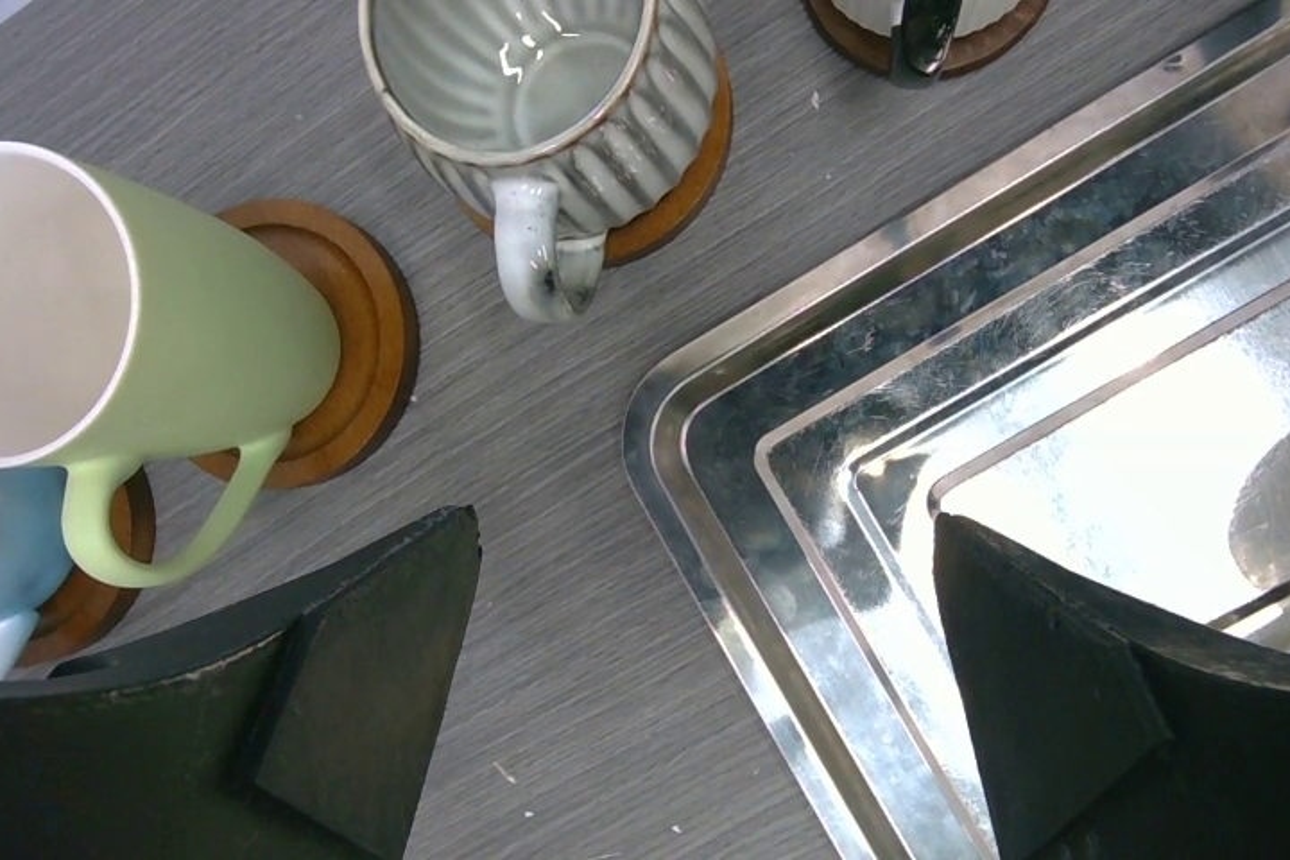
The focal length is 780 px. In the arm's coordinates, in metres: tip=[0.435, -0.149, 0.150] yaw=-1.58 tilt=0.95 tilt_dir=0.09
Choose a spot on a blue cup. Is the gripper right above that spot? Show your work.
Blue cup: pixel (2, 538)
Spot straight below the gripper: (757, 510)
Offset right in the image ≈ -0.260 m
Offset up in the image ≈ -0.011 m
Image right, in the arm's axes = (cos(yaw), sin(yaw)) = (cos(-1.58), sin(-1.58)) = (-0.009, -1.000)
Image up, in the arm's axes = (-sin(yaw), cos(yaw)) = (1.000, -0.009)
Move = offset right × image right + offset up × image up = -0.260 × (-0.009, -1.000) + (-0.011) × (1.000, -0.009) = (-0.009, 0.260) m
New position = tip + move = (0.435, -0.149) + (-0.009, 0.260) = (0.426, 0.111) m
Distance to move = √((-0.009)² + 0.260²) = 0.260 m
Lined up (within 0.02 m)? 0.260 ≥ 0.02, so no
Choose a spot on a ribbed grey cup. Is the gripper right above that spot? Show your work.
Ribbed grey cup: pixel (540, 90)
Spot straight below the gripper: (757, 510)
Offset right in the image ≈ -0.076 m
Offset up in the image ≈ 0.149 m
Image right, in the arm's axes = (cos(yaw), sin(yaw)) = (cos(-1.58), sin(-1.58)) = (-0.009, -1.000)
Image up, in the arm's axes = (-sin(yaw), cos(yaw)) = (1.000, -0.009)
Move = offset right × image right + offset up × image up = -0.076 × (-0.009, -1.000) + 0.149 × (1.000, -0.009) = (0.150, 0.075) m
New position = tip + move = (0.435, -0.149) + (0.150, 0.075) = (0.585, -0.074) m
Distance to move = √(0.150² + 0.075²) = 0.168 m
Lined up (within 0.02 m)? 0.168 ≥ 0.02, so no
